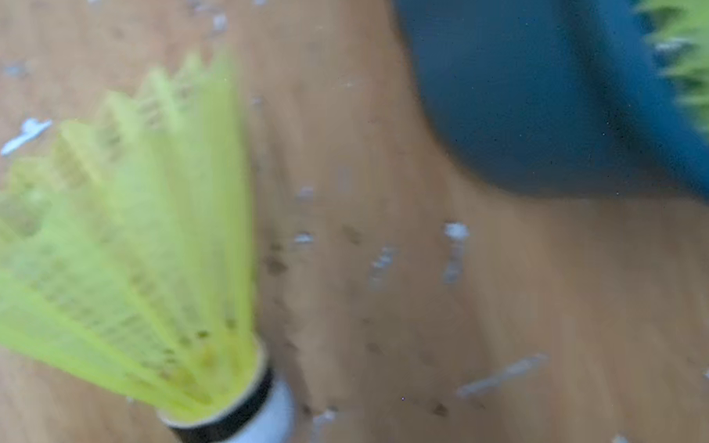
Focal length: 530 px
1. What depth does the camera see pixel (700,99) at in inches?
about 5.2 inches
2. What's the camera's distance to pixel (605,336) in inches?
about 7.4 inches
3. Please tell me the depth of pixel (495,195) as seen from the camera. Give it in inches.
about 6.6 inches
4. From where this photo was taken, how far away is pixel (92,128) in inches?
about 4.4 inches
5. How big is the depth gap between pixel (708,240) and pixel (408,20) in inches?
about 2.6 inches
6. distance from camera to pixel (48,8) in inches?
about 4.3 inches
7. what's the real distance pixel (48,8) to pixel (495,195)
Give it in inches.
about 5.0 inches
